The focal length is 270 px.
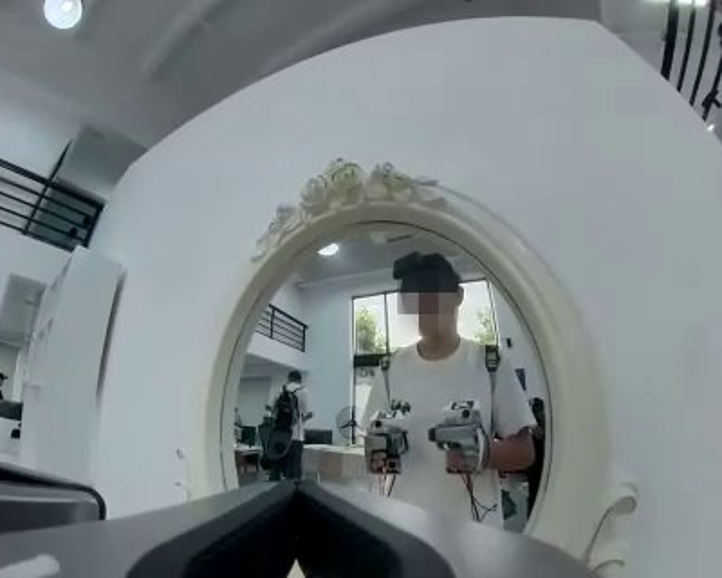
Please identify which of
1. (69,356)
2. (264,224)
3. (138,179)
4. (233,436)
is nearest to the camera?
(233,436)

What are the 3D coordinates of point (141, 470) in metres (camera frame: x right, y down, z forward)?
(-0.504, 0.415, 0.411)

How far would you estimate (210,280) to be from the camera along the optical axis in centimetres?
52.5

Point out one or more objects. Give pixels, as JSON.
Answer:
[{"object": "round ceiling light", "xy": [64, 9]}, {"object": "oval mirror", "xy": [325, 344]}, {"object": "white shirt", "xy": [437, 367]}, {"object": "curved white wall", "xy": [623, 190]}]

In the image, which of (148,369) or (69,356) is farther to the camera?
(69,356)

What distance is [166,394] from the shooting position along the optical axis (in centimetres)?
45.6

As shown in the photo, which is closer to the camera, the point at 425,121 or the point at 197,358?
the point at 197,358

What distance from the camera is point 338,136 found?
535 mm

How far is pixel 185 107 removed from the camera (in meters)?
3.647

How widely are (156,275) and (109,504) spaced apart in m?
0.816

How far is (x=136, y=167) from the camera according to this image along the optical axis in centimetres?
194.6

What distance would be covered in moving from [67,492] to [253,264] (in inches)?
15.71

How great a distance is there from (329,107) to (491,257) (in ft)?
1.764

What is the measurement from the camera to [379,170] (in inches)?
14.82

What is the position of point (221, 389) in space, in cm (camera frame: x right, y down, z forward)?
(-22.4, 15.9, 37.9)

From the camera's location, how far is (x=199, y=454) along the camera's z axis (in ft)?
1.066

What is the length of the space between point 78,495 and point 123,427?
2.596ft

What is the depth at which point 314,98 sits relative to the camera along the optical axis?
0.665 m
